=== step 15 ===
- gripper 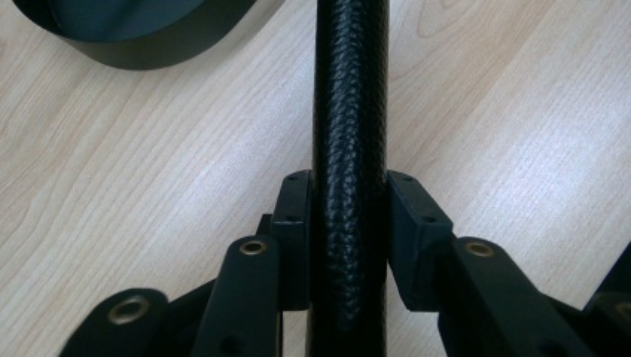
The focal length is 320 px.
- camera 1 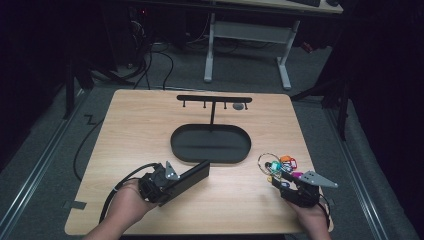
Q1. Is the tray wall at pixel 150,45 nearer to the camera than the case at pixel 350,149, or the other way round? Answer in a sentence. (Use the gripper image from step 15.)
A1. The case is the nearer one.

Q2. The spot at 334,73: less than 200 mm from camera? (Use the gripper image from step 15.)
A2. yep

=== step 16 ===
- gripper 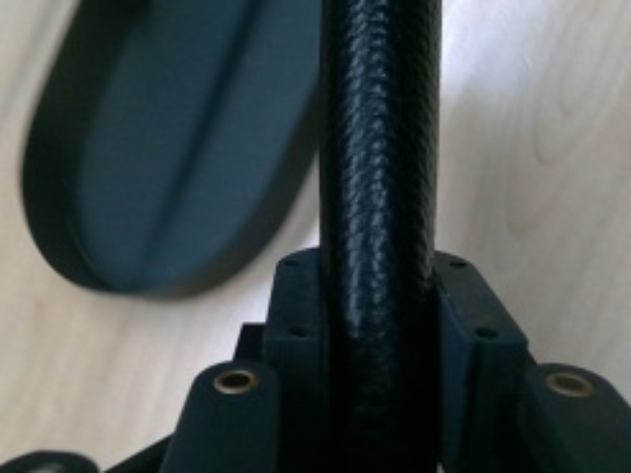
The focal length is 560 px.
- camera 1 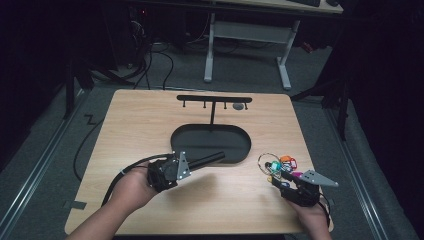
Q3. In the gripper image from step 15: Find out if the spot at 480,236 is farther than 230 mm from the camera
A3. nope

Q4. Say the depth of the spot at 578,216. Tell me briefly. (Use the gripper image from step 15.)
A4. Looks like 156 mm.

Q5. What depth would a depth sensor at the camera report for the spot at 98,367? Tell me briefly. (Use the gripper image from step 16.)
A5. Around 280 mm.

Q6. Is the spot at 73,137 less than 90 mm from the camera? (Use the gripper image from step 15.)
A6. nope

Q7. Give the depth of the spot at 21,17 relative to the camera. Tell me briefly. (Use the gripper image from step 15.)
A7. Maybe 213 mm.

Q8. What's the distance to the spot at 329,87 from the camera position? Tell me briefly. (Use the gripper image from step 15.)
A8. Looks like 94 mm.

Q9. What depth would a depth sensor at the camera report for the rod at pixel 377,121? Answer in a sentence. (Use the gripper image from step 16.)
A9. The camera is 92 mm from the rod at pixel 377,121.

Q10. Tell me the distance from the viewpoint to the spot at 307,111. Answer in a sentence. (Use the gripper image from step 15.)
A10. It's about 181 mm away.

